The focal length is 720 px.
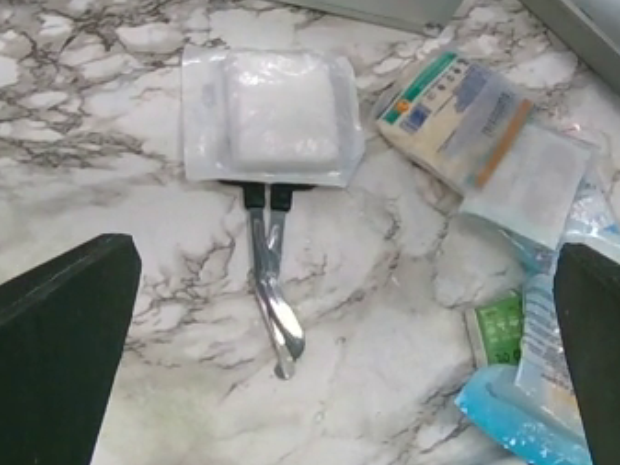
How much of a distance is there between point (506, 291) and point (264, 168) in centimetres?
17.3

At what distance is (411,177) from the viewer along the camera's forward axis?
467mm

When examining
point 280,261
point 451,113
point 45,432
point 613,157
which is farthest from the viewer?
point 613,157

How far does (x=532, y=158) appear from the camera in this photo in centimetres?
46.1

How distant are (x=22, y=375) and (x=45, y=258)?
310 mm

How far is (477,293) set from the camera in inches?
17.80

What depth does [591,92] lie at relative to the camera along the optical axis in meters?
0.526

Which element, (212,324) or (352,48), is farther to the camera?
(352,48)

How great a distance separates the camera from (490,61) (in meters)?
0.513

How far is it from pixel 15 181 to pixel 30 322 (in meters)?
0.328

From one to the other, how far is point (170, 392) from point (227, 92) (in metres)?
0.177

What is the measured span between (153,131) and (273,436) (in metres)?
0.189

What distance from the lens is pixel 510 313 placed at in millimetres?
426

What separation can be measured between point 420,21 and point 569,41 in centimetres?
12.5

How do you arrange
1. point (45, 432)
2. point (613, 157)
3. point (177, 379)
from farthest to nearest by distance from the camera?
point (613, 157) > point (177, 379) > point (45, 432)

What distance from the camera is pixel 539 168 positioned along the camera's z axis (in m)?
0.458

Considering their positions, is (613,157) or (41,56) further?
(613,157)

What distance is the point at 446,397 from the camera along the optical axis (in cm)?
42.7

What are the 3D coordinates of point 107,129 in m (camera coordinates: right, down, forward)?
(-0.119, -0.061, 0.431)

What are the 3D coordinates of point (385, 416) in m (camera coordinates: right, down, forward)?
(0.043, 0.103, 0.415)

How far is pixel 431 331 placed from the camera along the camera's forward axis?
0.438 metres

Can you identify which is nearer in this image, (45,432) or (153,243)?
(45,432)

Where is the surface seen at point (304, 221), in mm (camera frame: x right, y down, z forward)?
(-3, -7, 441)
